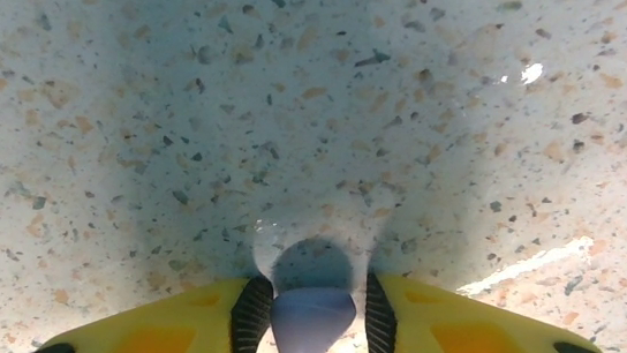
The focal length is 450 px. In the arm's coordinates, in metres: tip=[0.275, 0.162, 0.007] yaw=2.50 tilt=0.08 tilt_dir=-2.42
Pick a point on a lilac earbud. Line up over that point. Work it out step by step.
Lilac earbud: pixel (310, 317)
Going straight down, the gripper lands at: (310, 297)
Offset right in the image: about 0.000 m
Offset up in the image: about 0.004 m
Image right, in the arm's axes = (cos(yaw), sin(yaw)) = (cos(2.50), sin(2.50)) = (-0.801, 0.598)
Image up, in the arm's axes = (-sin(yaw), cos(yaw)) = (-0.598, -0.801)
Move = offset right * image right + offset up * image up = 0.000 * (-0.801, 0.598) + 0.004 * (-0.598, -0.801) = (-0.002, -0.003) m
New position = tip + move = (0.275, 0.162) + (-0.002, -0.003) = (0.273, 0.159) m
Length of the move = sqrt((-0.002)^2 + (-0.003)^2) = 0.004 m
Lined up before moving (within 0.02 m)? 0.004 < 0.02, so yes
